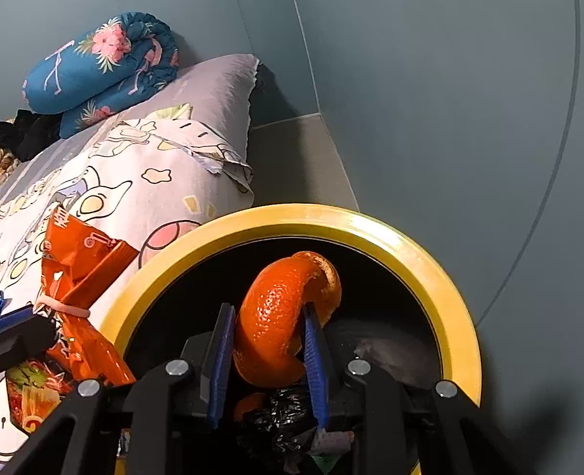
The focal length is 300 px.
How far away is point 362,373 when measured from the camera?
0.08 metres

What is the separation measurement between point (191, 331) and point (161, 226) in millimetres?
189

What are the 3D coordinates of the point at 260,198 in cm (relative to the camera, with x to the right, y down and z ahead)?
(-12.6, -15.5, 116.6)

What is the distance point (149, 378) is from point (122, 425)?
0.02m

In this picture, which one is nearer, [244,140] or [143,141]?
[143,141]

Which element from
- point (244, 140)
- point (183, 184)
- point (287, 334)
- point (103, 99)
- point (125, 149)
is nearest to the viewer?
point (287, 334)

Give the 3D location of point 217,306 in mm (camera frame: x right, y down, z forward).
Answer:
(-69, 65, 265)

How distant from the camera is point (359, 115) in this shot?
693 mm

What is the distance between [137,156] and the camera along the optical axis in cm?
49.0

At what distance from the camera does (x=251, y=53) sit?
1301 mm

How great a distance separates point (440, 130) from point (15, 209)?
995mm

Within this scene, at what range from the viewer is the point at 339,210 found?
0.768ft

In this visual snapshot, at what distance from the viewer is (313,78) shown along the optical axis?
4.707 ft

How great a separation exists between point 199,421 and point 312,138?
1463mm

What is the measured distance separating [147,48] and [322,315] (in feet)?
4.50

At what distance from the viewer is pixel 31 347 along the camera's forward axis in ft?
0.29

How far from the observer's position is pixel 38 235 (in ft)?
1.25

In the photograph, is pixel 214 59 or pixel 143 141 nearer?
pixel 143 141

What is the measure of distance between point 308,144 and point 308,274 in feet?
4.40

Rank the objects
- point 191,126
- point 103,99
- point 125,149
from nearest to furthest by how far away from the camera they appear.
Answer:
point 125,149
point 191,126
point 103,99

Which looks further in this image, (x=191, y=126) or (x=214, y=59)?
(x=214, y=59)

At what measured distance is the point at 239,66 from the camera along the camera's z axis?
3.580ft

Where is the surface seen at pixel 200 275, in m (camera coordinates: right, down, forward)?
(-0.080, 0.034, 0.251)
